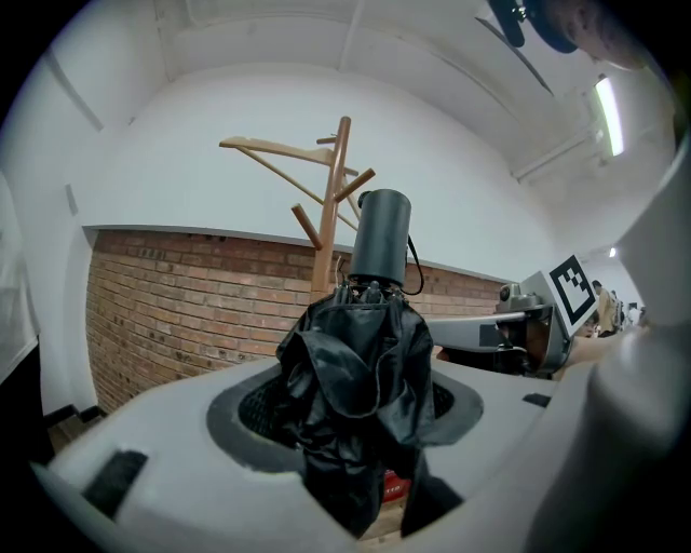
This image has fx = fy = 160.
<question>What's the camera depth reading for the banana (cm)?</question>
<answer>I can't find the banana in this picture.</answer>
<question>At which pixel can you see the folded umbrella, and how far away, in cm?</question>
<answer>(356, 378), 6.4 centimetres</answer>
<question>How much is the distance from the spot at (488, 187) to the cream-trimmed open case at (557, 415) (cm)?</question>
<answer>I can't spot any cream-trimmed open case.</answer>
